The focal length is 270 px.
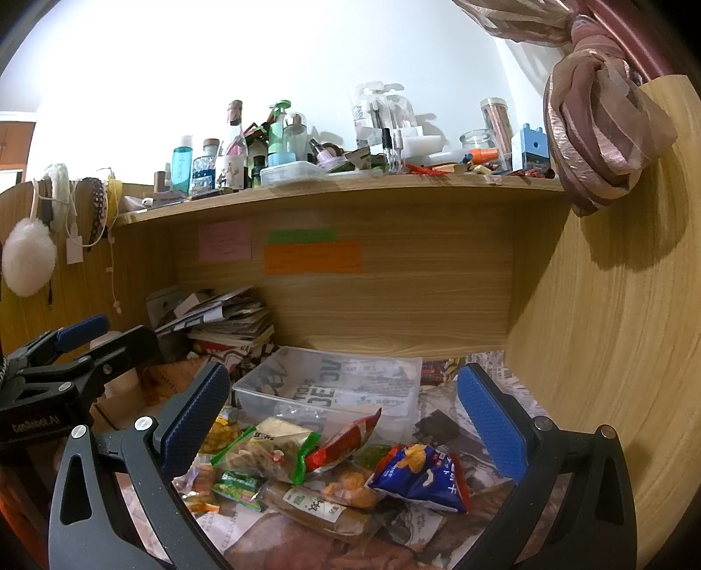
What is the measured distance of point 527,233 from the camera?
40.0cm

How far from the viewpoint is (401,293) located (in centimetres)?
53.0

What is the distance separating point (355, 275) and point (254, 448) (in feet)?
1.25

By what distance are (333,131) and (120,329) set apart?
0.60m

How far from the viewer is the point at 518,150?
309mm

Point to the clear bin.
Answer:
[329, 390]

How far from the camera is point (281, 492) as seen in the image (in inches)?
8.24

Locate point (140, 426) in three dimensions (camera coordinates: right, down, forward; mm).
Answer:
(-62, 42, 58)

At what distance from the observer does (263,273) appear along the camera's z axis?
1.867ft

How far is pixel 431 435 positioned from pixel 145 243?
0.67 m

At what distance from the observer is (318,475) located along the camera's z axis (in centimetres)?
22.2

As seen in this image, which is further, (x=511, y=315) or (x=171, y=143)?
(x=171, y=143)

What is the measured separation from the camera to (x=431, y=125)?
0.46 meters

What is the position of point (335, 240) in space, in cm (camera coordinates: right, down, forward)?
(-1.4, -9.7, 52.8)

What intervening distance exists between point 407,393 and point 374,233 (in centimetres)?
30.7

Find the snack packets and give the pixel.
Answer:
[331,460]

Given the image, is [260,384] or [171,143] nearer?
[260,384]

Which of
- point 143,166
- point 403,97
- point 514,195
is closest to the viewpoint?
point 514,195

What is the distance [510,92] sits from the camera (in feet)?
1.29
